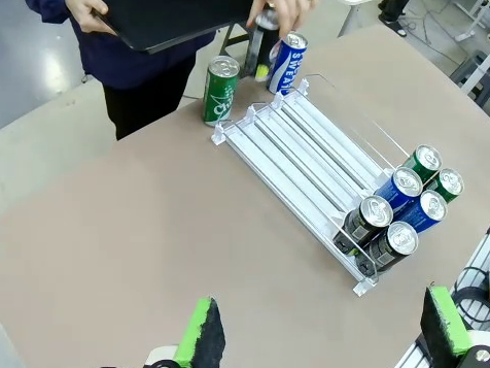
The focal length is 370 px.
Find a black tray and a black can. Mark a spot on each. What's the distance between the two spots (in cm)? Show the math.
Black tray: pixel (167, 2), depth: about 49.7 cm
Black can: pixel (395, 241), depth: about 52.0 cm
Gap across the image: about 50.8 cm
Depth gap = 52.0 - 49.7 = 2.3 cm
Total distance = sqrt(gap across the image^2 + depth gap^2) = sqrt(50.8^2 + 2.3^2) = 50.9 cm
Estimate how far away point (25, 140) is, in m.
1.44
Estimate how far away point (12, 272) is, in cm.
44.3
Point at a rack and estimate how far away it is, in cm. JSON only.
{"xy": [316, 167], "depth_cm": 69.1}
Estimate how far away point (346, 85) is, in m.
0.83
